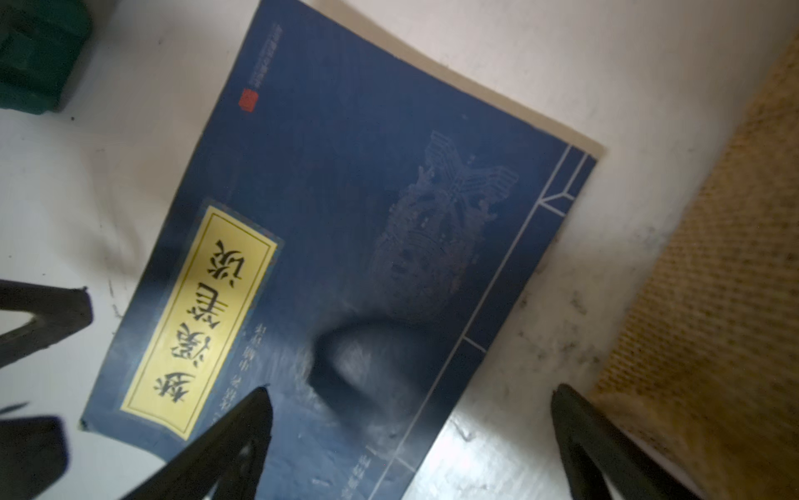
If the yellow label at (223, 271) rolls and bumps the navy book at (373, 202), does the navy book at (373, 202) get pushed right or left as the camera sees it? Format: JSON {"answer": "right"}
If the navy book at (373, 202) were knocked directly away from the yellow label at (223, 271), would it slide toward the right or left edge of the picture? Format: JSON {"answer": "right"}
